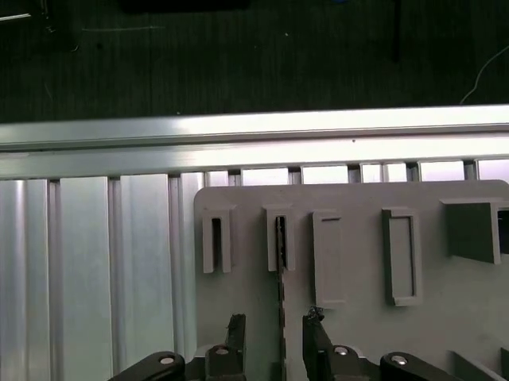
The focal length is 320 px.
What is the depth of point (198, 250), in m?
0.199
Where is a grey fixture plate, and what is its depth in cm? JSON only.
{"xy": [370, 254], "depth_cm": 19.9}
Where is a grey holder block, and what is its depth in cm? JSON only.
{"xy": [400, 221], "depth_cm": 19.1}
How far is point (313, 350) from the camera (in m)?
0.127
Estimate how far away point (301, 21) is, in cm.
106.4
